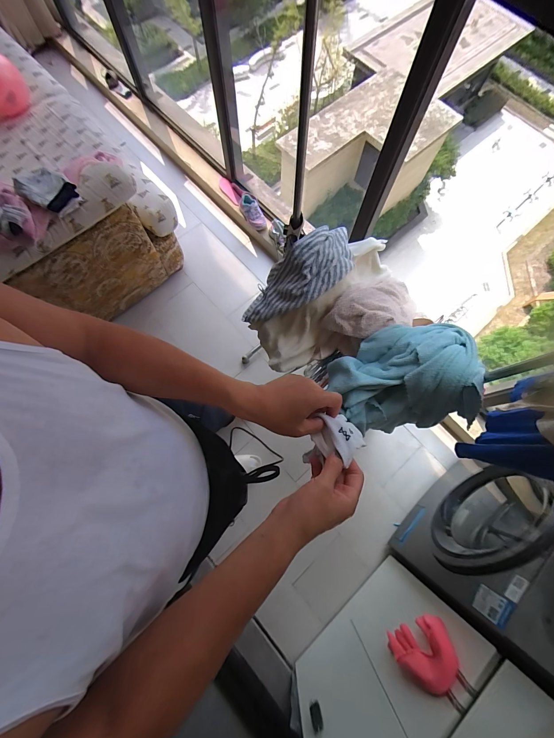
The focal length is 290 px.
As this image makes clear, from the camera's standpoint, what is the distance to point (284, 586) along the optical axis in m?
1.261

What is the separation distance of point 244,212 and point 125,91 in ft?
3.728

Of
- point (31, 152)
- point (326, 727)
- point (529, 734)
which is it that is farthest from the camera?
point (31, 152)

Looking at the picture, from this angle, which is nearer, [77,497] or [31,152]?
[77,497]

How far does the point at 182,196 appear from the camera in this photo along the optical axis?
5.819 ft

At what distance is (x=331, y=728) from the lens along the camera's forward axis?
860 mm

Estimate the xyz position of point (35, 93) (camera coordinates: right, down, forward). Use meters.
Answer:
(-1.173, -1.342, 1.399)

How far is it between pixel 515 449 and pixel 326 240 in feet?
2.198

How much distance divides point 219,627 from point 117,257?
1333 mm

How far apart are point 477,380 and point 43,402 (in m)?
0.773

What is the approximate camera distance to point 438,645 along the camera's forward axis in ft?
2.524

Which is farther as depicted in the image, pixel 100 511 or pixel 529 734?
pixel 529 734

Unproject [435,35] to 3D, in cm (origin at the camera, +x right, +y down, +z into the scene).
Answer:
(37.5, -79.2, 68.3)

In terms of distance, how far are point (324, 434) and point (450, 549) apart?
0.807 metres

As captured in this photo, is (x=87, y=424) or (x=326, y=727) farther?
(x=326, y=727)

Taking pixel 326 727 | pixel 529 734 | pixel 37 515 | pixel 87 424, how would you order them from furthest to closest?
pixel 326 727, pixel 529 734, pixel 87 424, pixel 37 515

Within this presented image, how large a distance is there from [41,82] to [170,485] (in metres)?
2.187

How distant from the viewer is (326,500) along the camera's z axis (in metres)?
0.360

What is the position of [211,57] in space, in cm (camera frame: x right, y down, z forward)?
(-31.1, -147.9, 136.6)

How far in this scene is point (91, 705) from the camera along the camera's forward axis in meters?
0.258

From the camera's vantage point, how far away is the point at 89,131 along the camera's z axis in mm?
1340

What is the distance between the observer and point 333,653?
42.55 inches

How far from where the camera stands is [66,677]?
0.607ft
